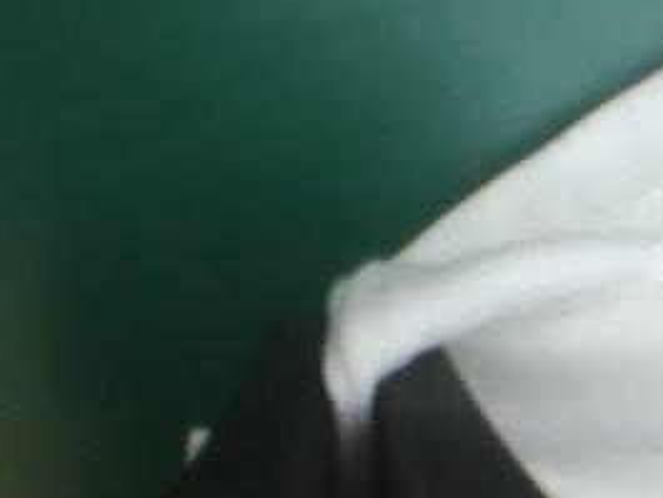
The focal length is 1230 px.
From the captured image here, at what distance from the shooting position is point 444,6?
15.6 cm

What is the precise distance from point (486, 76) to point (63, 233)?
58mm

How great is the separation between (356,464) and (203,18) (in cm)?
6.8

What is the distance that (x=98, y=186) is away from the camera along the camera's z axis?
159 millimetres

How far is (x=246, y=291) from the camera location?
0.160 m

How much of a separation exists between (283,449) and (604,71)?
0.270 ft

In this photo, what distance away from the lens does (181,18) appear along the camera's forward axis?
0.513 feet

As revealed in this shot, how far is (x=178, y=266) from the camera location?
16.0 cm

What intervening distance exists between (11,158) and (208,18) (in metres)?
0.031

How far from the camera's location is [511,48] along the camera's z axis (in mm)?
156

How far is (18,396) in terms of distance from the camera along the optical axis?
16.3 cm

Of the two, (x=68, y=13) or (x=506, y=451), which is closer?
(x=506, y=451)

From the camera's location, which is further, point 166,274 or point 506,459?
point 166,274

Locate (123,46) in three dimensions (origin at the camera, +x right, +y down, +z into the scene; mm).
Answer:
(-27, -26, 157)

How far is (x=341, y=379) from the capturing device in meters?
0.106

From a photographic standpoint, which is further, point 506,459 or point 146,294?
point 146,294

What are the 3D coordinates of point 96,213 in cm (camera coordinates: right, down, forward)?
(-3.0, -0.5, 16.0)

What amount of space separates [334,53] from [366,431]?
0.207 ft

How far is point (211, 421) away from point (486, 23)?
0.061 m

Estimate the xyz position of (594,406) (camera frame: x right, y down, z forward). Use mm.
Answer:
(29, 17, 140)

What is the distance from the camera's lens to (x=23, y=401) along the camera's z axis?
163mm
